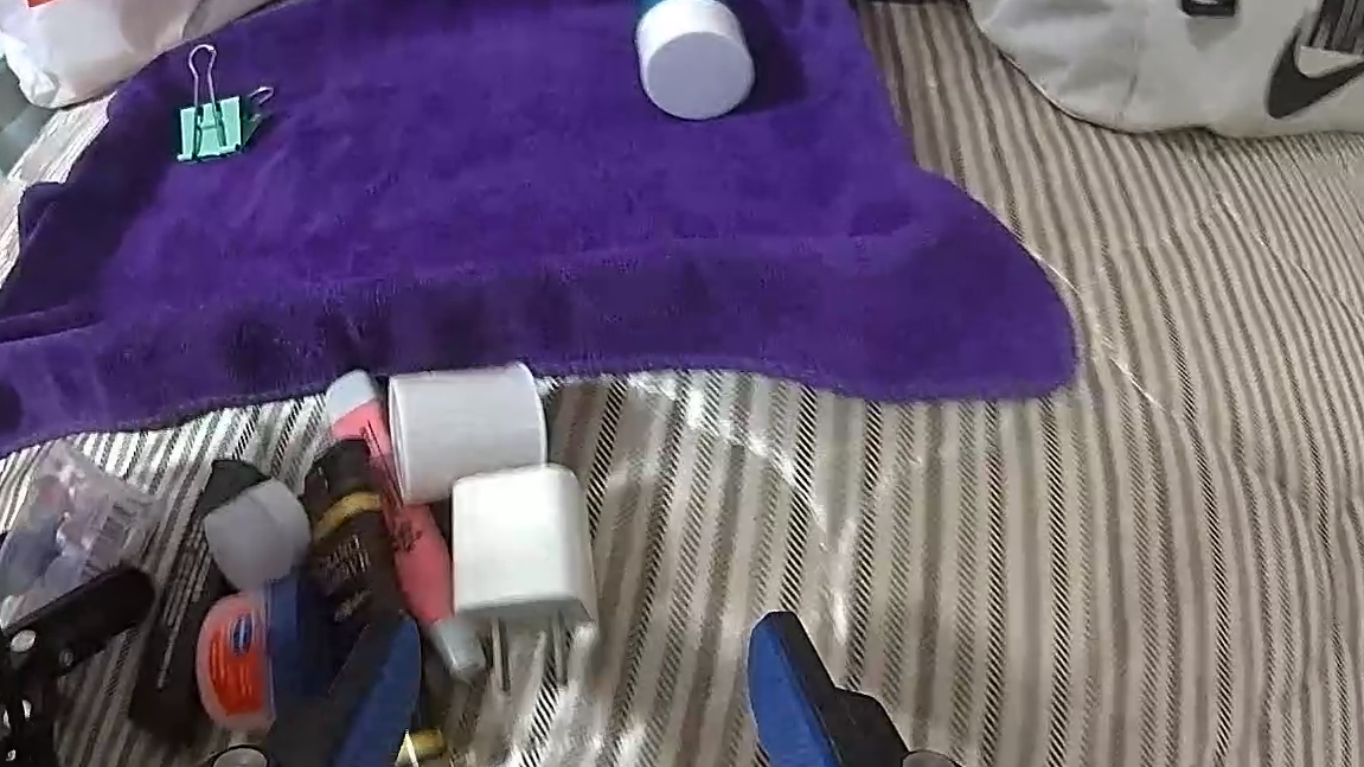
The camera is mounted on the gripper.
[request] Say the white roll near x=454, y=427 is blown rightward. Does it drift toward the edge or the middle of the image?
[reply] the middle
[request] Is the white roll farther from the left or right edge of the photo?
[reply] right
